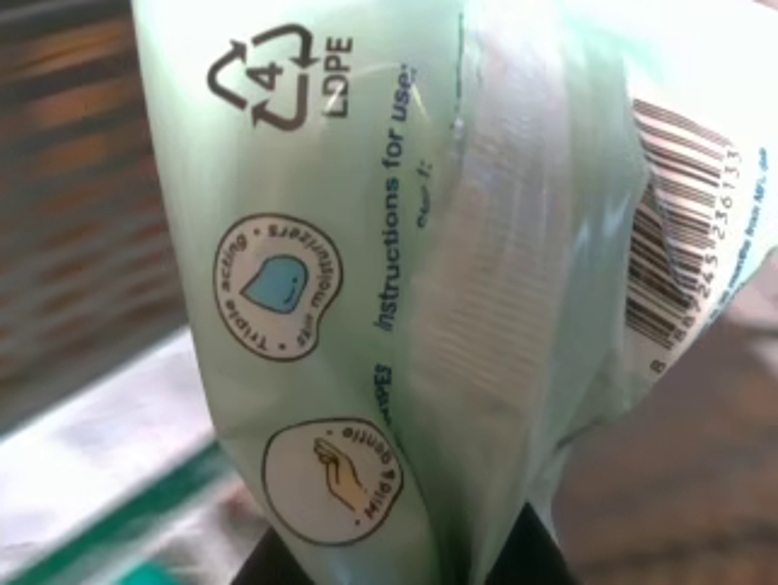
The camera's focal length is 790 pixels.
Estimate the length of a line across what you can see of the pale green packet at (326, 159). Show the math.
Real size ≈ 7.1 cm
Opposite edges: (136, 18), (640, 393)
Size in pixels = √((640 − 136)² + (393 − 18)²) = 628 px
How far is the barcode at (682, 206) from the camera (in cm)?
9.6
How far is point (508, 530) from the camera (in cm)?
7.4
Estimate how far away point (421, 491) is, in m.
0.076
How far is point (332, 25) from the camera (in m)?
0.082
